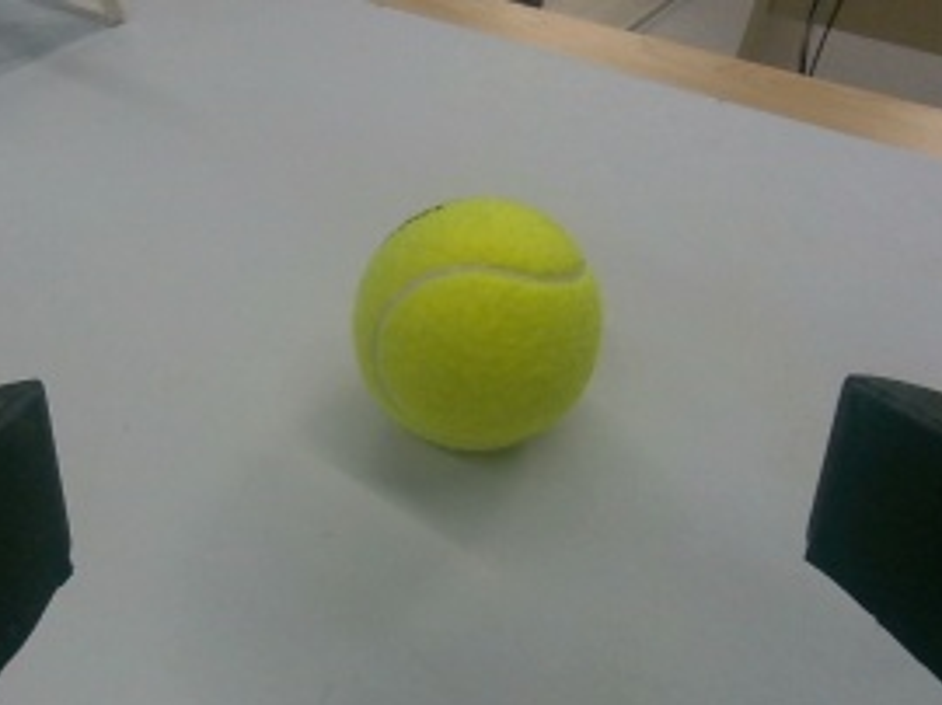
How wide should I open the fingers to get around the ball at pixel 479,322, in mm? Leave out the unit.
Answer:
61
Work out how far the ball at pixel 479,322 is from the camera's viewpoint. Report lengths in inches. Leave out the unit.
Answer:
6.8
